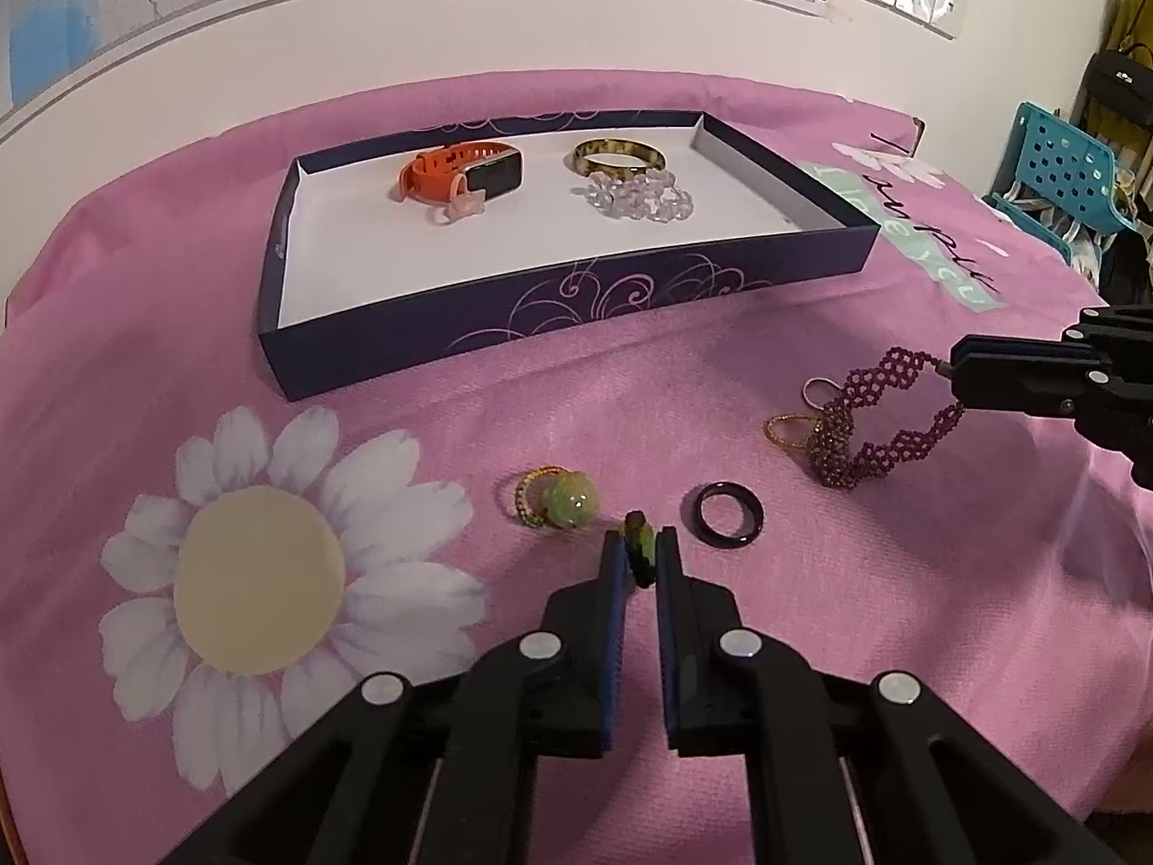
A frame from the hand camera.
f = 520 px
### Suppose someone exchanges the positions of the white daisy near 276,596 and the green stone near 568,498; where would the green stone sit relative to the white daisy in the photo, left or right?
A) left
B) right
A

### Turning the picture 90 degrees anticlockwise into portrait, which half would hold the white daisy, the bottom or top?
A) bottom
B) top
A

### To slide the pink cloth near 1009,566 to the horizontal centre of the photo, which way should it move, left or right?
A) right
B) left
B

